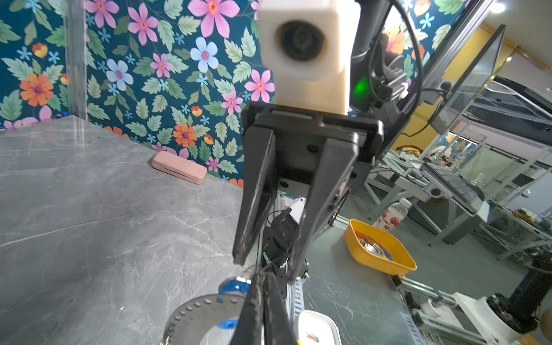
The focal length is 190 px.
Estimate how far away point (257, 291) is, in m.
0.080
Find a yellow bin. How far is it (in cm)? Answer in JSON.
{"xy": [401, 266], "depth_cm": 64.4}
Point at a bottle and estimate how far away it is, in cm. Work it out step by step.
Position in the image: (392, 217)
Opposite edges: (381, 229), (407, 200)
Span in the image = √((407 - 381)² + (229 - 200)²) = 39 px
Actual span ≈ 15.4 cm
Depth = focal length · actual span / span in the image = 190 · 15.4 / 39 = 75.0 cm
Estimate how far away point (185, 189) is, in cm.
60.6
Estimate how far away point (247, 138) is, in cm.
14.3
